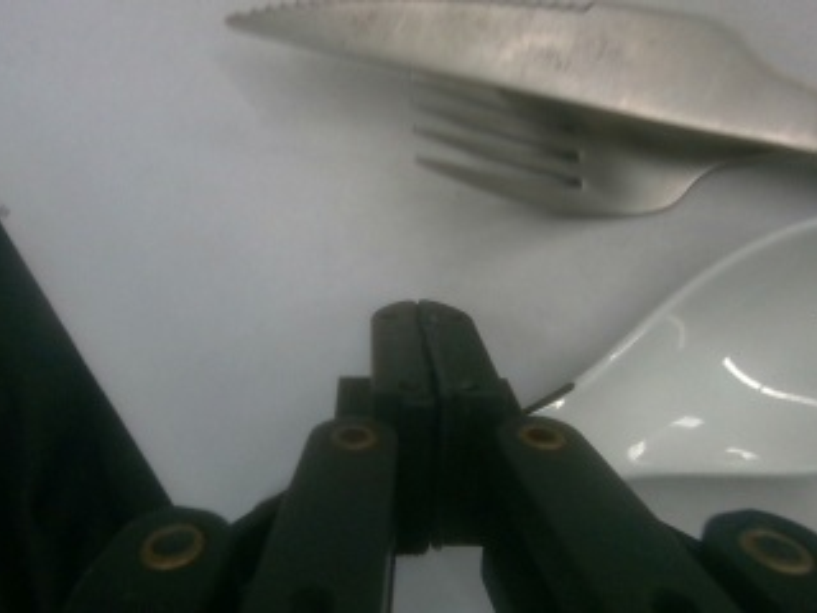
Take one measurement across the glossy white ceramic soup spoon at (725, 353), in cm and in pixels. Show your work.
Real size ≈ 3.6 cm
Edge pixels: (724, 261), (727, 475)
Apparent size = √((727 − 724)² + (475 − 261)²) = 214 px
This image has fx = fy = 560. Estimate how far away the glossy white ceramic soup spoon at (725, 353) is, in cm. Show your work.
Distance = focal length × real size / apparent size = 560 × 3.6 / 214 = 9.4 cm
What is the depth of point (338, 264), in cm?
12.2
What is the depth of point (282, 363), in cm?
12.1
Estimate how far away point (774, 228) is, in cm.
10.9
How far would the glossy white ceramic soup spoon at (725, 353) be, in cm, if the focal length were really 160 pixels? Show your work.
Distance = focal length × real size / apparent size = 160 × 3.6 / 214 = 2.7 cm
